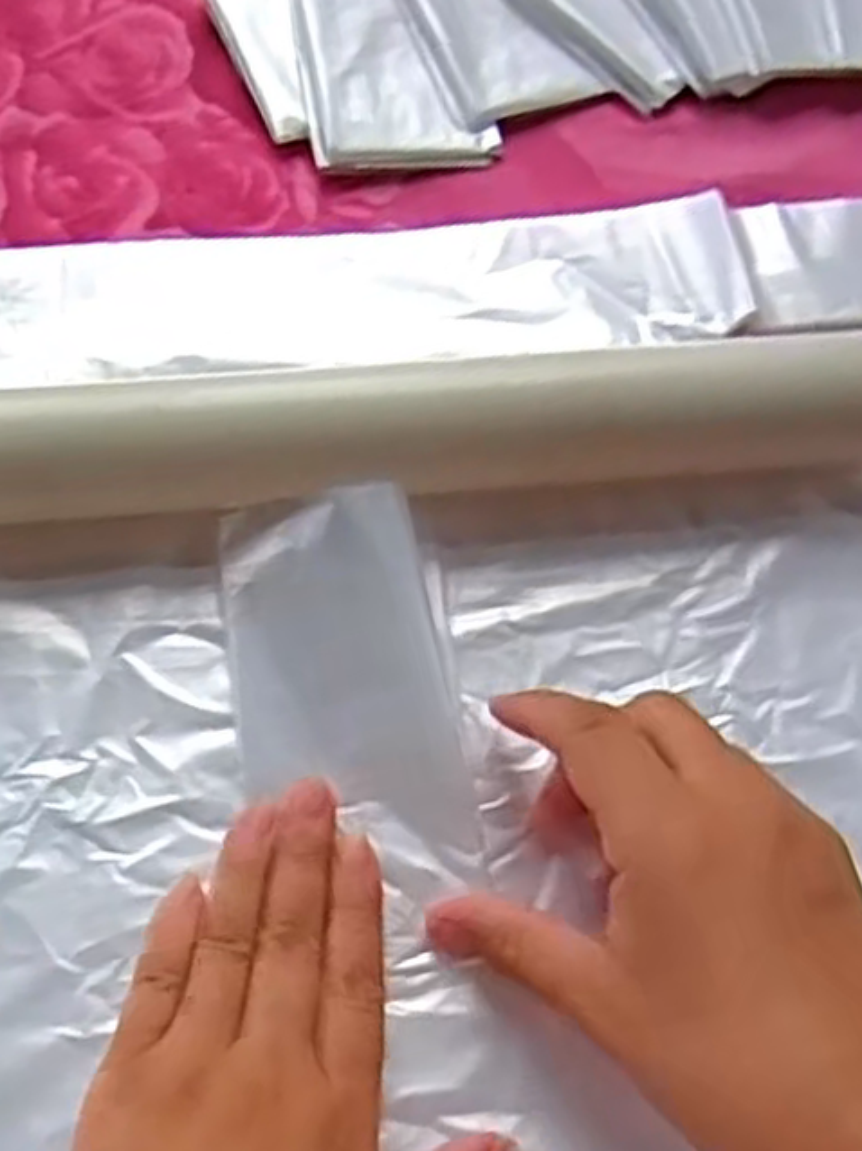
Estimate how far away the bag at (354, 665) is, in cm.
33.5
